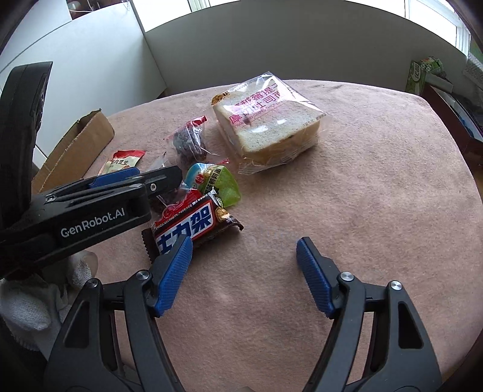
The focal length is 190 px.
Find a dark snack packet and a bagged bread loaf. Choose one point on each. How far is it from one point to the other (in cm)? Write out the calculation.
Dark snack packet: at (200, 218), depth ~ 12.8 cm
Bagged bread loaf: at (269, 123), depth ~ 15.7 cm
Offset across the image ~ 9.6 cm
Depth offset = 15.7 - 12.8 = 2.9 cm
Distance = sqrt(offset across the image**2 + depth offset**2) = sqrt(9.6**2 + 2.9**2) = 10.0 cm
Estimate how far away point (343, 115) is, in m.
0.193
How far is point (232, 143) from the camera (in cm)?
17.0
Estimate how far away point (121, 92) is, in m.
0.511
